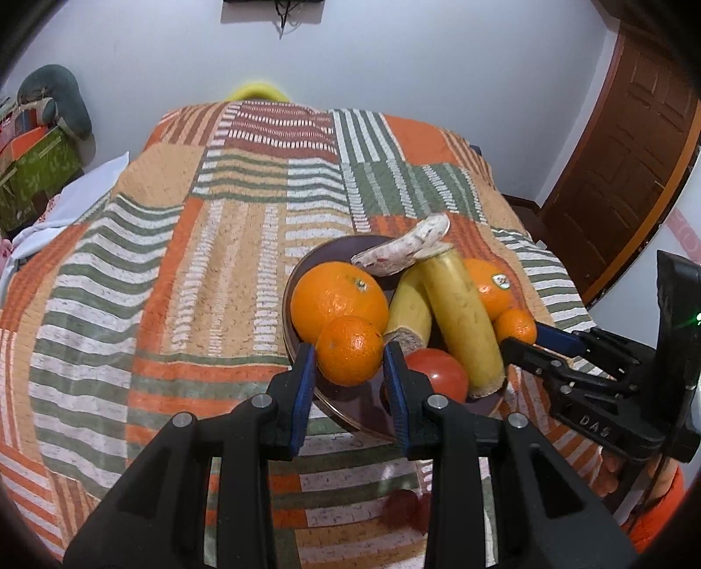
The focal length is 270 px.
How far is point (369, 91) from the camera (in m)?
1.011
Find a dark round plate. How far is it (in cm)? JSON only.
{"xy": [359, 408], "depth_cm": 14.7}
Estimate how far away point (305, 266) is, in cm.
20.6
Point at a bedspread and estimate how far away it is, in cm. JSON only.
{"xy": [147, 314], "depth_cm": 15.7}
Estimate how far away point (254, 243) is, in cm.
24.1
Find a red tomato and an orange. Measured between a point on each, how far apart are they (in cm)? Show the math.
Red tomato: at (444, 370), depth ≈ 14.0 cm
Orange: at (334, 289), depth ≈ 15.5 cm
Gap across the image ≈ 7.7 cm
Depth gap = 15.5 − 14.0 = 1.5 cm
Distance = √(gap across the image² + depth gap²) = √(7.7² + 1.5²) = 7.8 cm
